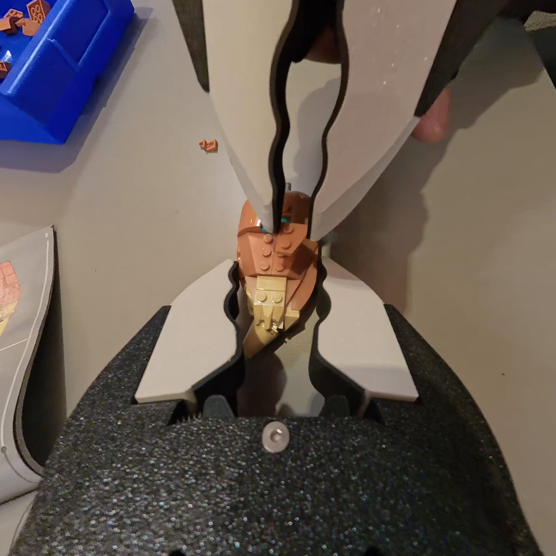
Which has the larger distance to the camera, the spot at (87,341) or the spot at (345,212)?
The spot at (87,341)
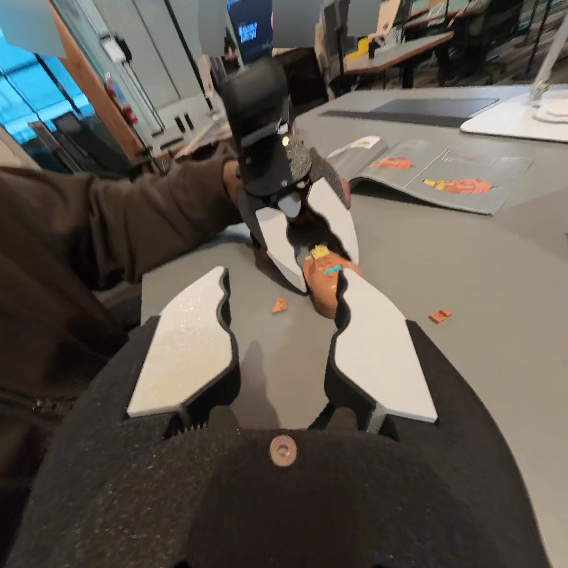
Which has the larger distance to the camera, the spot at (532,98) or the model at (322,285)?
The spot at (532,98)
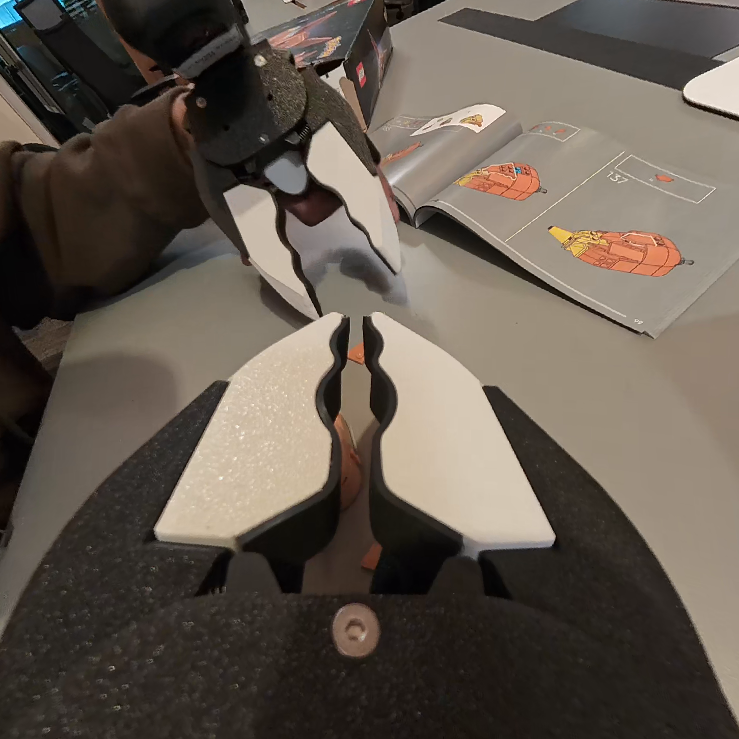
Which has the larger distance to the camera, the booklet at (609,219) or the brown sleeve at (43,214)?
The brown sleeve
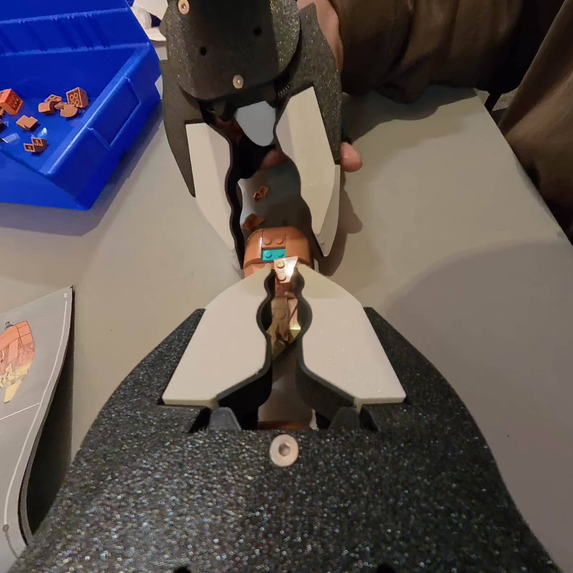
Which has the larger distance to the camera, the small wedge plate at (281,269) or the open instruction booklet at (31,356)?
The open instruction booklet
